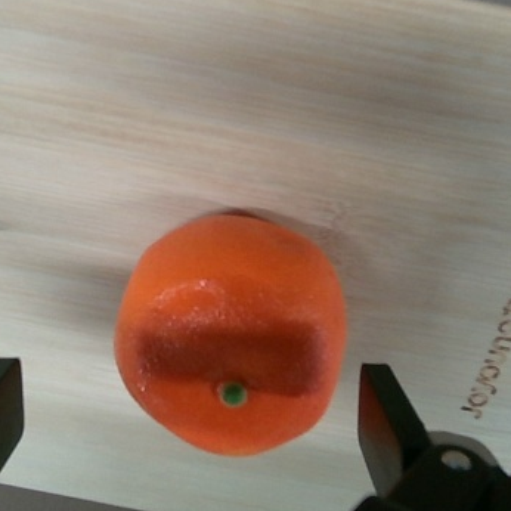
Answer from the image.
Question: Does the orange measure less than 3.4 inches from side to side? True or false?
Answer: true

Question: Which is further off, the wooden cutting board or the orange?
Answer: the wooden cutting board

